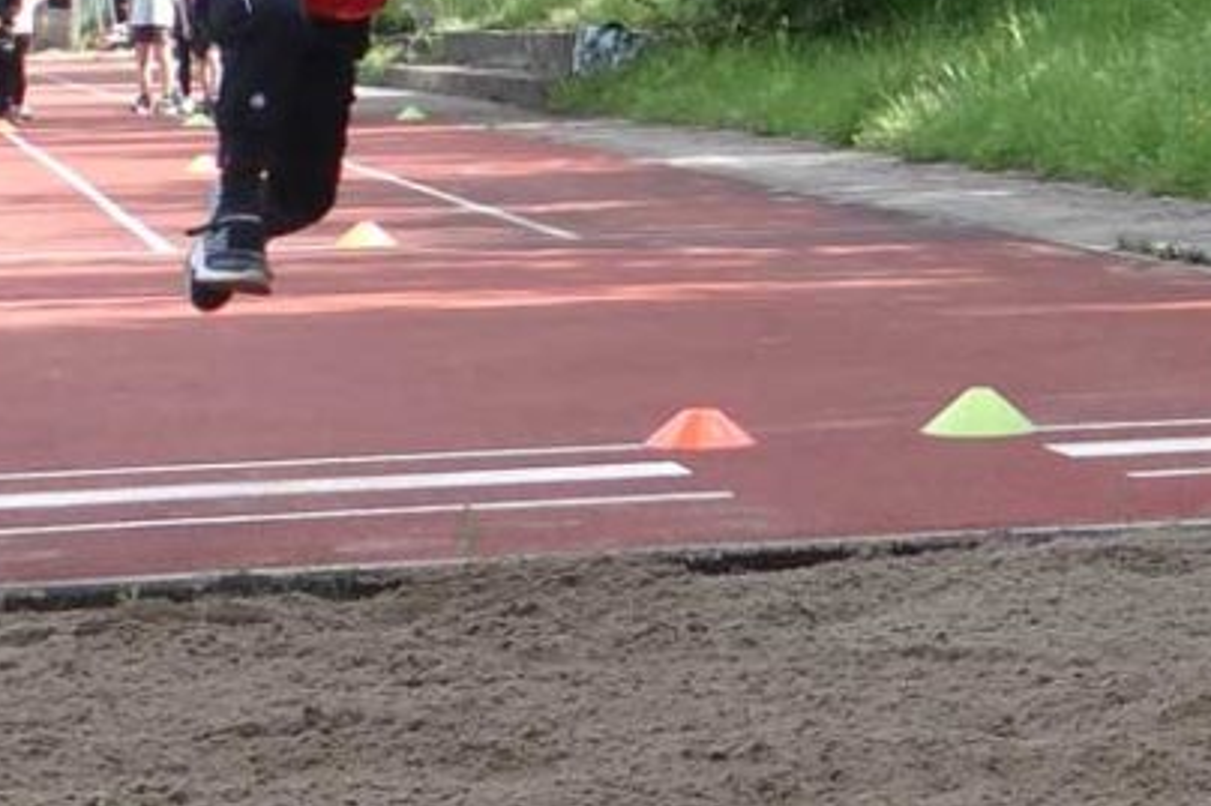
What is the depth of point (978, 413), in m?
9.02
